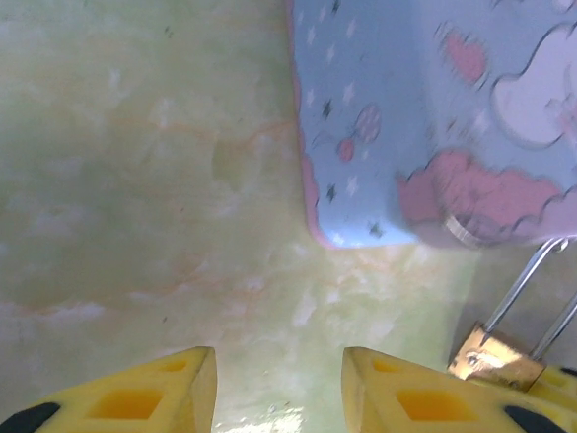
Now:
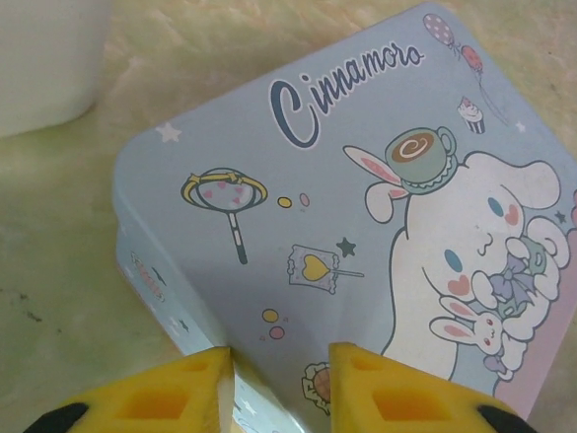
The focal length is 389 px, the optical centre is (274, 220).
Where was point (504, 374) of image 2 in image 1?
out of view
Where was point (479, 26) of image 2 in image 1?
out of view
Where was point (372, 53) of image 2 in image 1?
out of view
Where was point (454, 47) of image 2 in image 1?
out of view
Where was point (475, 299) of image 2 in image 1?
out of view
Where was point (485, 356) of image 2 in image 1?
out of view
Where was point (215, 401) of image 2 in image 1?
on the gripper
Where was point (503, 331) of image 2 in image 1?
out of view
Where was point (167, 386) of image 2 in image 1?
on the gripper
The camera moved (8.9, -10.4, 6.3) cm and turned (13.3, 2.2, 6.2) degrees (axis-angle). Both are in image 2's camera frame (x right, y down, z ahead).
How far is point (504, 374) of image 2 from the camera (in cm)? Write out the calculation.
In image 1: out of view, so can't triangulate
Estimated depth ≈ 11.3 cm
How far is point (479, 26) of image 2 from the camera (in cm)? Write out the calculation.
In image 1: out of view, so can't triangulate
Estimated depth ≈ 34.7 cm
